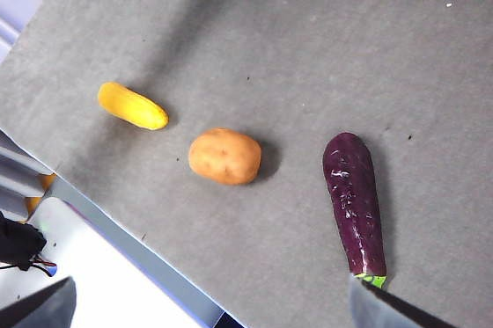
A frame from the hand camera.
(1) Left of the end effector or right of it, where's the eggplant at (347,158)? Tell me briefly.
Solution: The eggplant at (347,158) is positioned to the gripper's right.
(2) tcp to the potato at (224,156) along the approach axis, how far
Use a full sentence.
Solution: Along the tool axis, the potato at (224,156) sits beyond the tool tip by 31 cm.
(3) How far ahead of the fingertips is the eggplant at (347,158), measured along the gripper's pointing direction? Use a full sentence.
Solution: The gripper's remaining advance to be level with the eggplant at (347,158) is 26 cm.
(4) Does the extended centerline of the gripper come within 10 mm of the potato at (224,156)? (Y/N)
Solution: N
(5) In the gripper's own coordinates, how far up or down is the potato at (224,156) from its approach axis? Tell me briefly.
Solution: Move the gripper 3 cm down.
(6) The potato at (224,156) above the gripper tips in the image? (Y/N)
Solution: Y.
